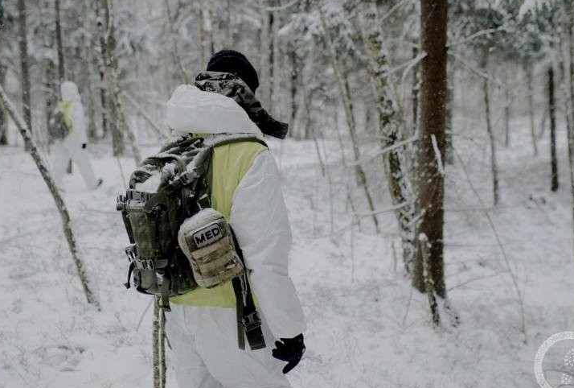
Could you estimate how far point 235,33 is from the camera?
1949 cm

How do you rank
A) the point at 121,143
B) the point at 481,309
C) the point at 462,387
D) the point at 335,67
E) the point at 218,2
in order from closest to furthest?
the point at 462,387 → the point at 481,309 → the point at 335,67 → the point at 121,143 → the point at 218,2

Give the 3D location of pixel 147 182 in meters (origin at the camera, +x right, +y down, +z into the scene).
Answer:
(-0.65, -0.05, 1.81)

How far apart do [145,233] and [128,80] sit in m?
17.6

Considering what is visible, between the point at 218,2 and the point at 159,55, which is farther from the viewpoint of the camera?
the point at 159,55

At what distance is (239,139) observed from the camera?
1.90m

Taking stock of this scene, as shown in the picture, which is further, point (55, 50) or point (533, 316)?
point (55, 50)

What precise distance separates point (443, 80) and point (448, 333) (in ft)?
9.65

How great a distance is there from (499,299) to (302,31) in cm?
802

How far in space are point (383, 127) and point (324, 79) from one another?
1043 cm

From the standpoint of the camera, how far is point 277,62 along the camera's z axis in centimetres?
1860

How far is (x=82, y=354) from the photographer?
3635mm

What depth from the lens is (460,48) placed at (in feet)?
32.8

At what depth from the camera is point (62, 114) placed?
8.92 m

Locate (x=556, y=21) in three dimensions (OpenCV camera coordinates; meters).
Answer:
(7.05, -4.51, 9.96)

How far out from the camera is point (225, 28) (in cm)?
1773

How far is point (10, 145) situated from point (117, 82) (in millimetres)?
13044

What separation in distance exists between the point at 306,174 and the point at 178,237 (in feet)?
36.9

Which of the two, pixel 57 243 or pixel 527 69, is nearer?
pixel 57 243

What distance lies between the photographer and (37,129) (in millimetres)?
6865

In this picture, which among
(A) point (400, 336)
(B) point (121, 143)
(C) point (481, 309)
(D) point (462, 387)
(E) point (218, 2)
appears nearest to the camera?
(D) point (462, 387)

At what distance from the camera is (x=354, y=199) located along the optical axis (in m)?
11.8

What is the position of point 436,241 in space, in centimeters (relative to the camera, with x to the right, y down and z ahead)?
(182, 58, 469)
